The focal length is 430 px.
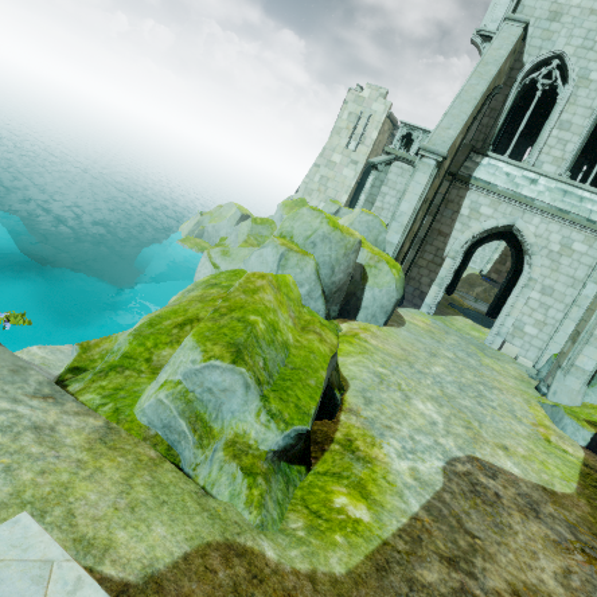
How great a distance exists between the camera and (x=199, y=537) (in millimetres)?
3743

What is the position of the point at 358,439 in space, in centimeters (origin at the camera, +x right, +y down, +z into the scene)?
(95, 221, 687)

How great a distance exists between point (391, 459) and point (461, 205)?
46.7 feet

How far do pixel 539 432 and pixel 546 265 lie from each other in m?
8.97

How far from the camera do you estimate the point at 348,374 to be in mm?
9139

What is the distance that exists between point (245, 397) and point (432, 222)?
15.3 metres

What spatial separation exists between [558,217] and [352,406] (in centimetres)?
1358

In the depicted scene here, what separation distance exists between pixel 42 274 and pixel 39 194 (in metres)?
55.2

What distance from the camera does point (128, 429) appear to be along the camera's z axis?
15.8 feet

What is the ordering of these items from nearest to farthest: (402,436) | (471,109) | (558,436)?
(402,436) < (558,436) < (471,109)

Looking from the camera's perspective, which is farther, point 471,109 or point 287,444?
point 471,109

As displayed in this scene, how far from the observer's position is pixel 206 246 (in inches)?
1734

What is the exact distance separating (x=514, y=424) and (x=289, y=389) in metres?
7.17

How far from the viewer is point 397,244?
1512 centimetres

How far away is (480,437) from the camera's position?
8.66 meters

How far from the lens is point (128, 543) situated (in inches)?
133

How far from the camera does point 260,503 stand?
173 inches

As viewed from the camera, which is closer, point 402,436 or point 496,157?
point 402,436

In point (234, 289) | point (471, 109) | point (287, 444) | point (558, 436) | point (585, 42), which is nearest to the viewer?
point (287, 444)

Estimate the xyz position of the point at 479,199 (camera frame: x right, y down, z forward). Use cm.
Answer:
(747, -410, 1779)

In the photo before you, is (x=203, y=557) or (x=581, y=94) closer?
(x=203, y=557)

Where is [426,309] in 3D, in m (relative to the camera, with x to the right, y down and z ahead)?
(5.63, 0.48, 18.96)

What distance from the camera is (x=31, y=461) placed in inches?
145
